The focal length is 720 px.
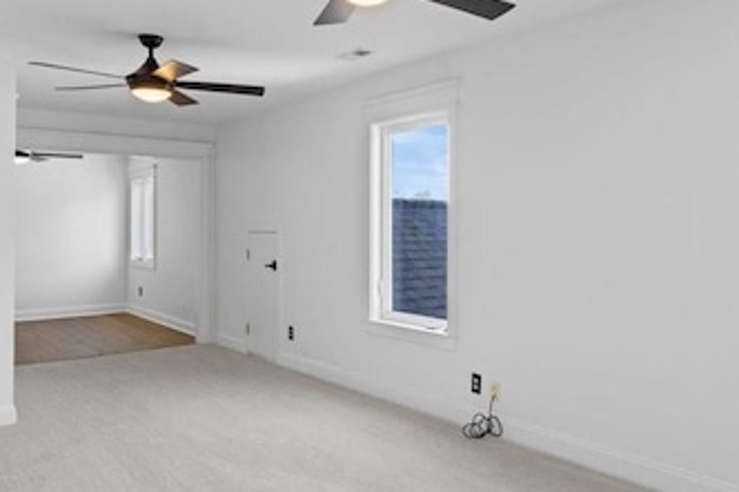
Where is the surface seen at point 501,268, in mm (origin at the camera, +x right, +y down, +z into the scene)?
(862, 142, 4571)

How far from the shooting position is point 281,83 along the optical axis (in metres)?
6.18

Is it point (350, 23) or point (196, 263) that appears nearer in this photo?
point (350, 23)

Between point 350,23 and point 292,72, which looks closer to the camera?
point 350,23

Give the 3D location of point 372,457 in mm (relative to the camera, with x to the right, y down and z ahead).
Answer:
(34, 1250, 4324)

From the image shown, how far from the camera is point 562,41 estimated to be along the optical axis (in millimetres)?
4111

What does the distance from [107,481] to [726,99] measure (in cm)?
374

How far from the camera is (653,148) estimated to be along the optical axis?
11.8 ft

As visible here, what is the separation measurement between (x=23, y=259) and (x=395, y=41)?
8228 mm

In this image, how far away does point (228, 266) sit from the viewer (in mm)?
8320

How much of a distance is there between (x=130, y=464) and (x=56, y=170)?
8.01m

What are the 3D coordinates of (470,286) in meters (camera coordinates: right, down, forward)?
(0.69, 0.27, 4.82)

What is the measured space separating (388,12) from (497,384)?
2.42 metres

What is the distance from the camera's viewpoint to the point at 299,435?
4.83m

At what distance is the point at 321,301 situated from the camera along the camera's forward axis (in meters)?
6.55

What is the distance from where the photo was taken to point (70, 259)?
37.2ft

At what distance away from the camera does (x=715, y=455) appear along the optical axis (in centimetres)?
334

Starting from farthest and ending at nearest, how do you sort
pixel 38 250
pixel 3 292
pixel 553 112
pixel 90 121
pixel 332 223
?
1. pixel 38 250
2. pixel 90 121
3. pixel 332 223
4. pixel 3 292
5. pixel 553 112

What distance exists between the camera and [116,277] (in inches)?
459

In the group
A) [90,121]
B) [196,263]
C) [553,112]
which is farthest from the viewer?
[196,263]

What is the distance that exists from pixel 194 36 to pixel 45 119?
3.48 meters

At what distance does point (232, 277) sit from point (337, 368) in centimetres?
239

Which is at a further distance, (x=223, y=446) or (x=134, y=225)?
(x=134, y=225)
